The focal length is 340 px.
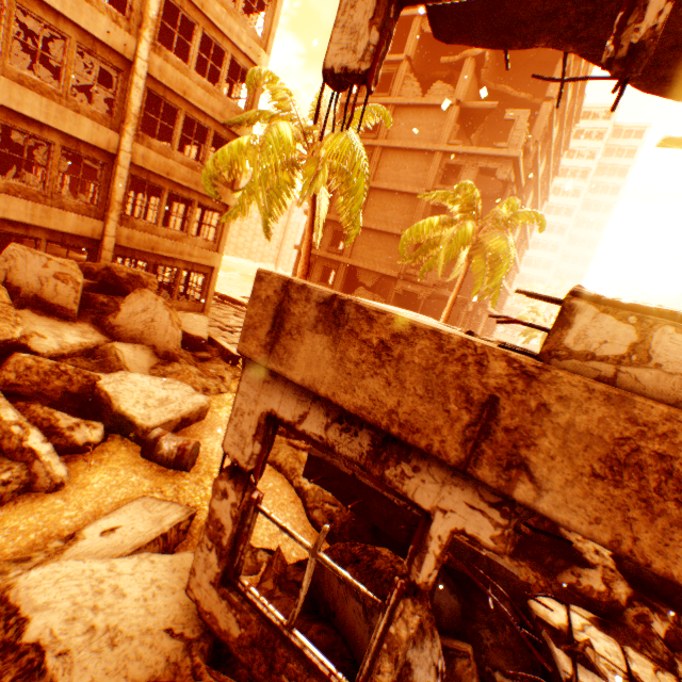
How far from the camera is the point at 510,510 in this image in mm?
1791

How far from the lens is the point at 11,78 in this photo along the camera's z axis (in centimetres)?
941

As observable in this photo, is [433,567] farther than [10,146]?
No

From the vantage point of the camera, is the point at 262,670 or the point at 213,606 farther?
the point at 213,606

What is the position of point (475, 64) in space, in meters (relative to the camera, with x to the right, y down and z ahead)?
(9.43, -19.34, 23.84)

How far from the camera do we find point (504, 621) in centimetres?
439

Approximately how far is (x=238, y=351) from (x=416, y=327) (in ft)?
4.70

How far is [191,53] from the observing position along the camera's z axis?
12.9 m

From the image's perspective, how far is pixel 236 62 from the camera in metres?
14.4

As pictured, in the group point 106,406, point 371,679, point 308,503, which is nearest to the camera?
point 371,679

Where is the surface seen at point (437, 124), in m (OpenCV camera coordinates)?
(7.00, -15.75, 24.77)

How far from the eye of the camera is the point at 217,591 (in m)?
2.92

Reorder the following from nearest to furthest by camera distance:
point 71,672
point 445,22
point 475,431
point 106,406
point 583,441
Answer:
point 583,441
point 475,431
point 71,672
point 445,22
point 106,406

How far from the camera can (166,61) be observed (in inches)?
483

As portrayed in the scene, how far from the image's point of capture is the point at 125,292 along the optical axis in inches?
406

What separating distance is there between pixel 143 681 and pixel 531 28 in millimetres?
6116

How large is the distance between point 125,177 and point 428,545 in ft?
49.1

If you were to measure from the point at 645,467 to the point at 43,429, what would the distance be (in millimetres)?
7543

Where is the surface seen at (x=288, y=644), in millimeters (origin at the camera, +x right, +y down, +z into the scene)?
(-403, 2315, 2604)

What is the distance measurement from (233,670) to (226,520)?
5.19ft

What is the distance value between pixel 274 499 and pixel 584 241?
75.1 metres

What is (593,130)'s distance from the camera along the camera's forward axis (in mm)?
54125

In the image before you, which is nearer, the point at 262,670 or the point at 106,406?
the point at 262,670
